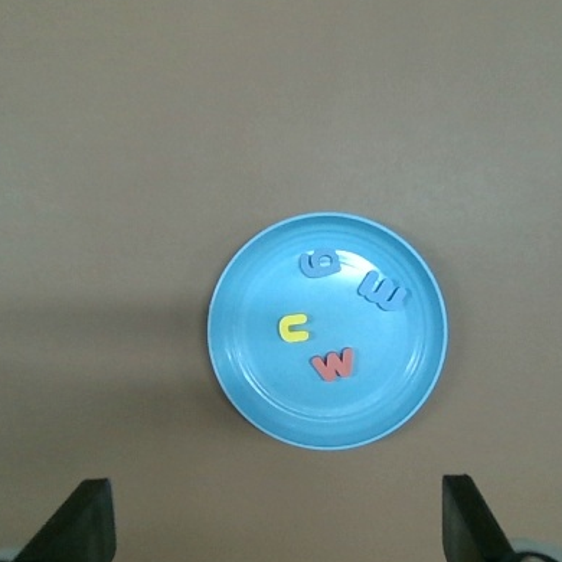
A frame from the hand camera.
Q1. Sideways adjustment for the blue plate at (327, 324)?
A1. Right by 2.4 centimeters.

Q2. What is the projected distance from the fingertips to the blue plate at (327, 324) along the approach direction?
A2. 31.5 centimeters.

